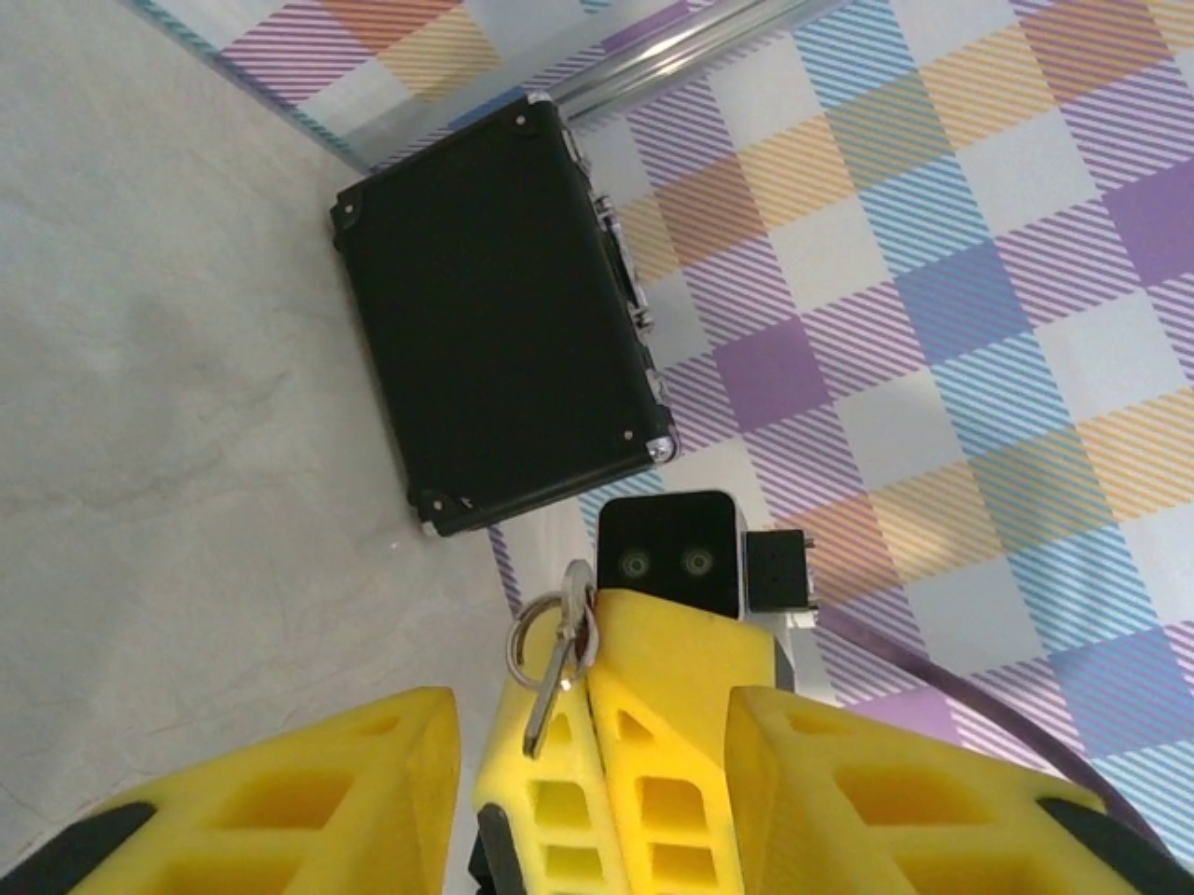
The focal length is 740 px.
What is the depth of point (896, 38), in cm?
68.1
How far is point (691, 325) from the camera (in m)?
0.724
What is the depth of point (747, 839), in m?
0.085
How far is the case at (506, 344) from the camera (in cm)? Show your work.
Physical size ≈ 29.3 cm
Edge pixels: (437, 144), (560, 498)
Apparent size = √((560 - 437)² + (498 - 144)²) = 375 px
Distance = focal length × physical size / apparent size = 740 × 29.3 / 375 = 57.8 cm
